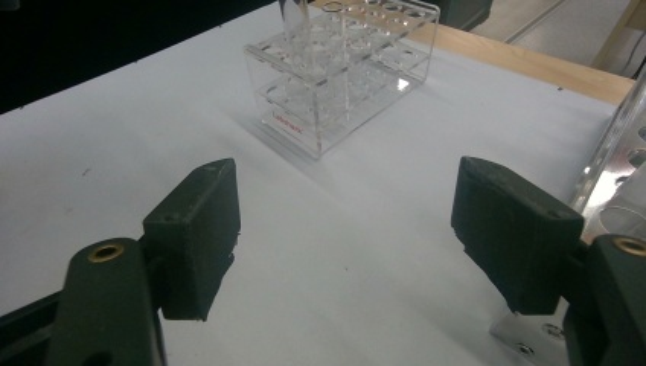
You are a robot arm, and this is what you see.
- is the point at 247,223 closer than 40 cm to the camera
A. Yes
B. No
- A
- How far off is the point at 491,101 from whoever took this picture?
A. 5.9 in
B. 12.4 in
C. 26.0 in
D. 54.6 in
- B
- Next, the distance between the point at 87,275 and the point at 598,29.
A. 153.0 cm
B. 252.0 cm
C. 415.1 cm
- B
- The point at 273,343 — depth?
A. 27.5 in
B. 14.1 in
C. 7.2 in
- C
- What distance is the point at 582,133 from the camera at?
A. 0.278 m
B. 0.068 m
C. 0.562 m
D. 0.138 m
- A
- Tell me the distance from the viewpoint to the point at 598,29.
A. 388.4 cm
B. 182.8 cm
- B
